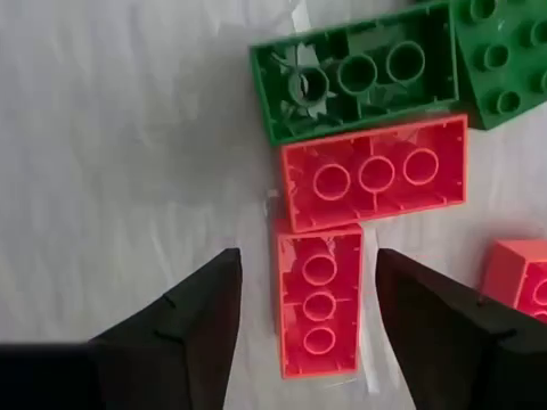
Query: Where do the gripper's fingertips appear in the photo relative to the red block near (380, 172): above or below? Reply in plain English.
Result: In the photo, the gripper's fingertips are below the red block near (380, 172).
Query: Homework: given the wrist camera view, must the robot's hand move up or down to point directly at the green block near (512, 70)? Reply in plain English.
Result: Direction: up.
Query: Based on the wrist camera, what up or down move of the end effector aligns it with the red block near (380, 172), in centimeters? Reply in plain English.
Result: The red block near (380, 172) is 2.2 cm up.
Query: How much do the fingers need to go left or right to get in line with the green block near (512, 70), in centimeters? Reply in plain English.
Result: Should be 7.1 cm to the right.
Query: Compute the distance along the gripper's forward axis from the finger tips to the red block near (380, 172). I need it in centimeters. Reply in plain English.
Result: The red block near (380, 172): 2.5 cm.
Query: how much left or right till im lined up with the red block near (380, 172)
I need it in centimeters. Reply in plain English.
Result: It comes to 2.6 cm to the right.
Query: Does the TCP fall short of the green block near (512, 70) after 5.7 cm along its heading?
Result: No
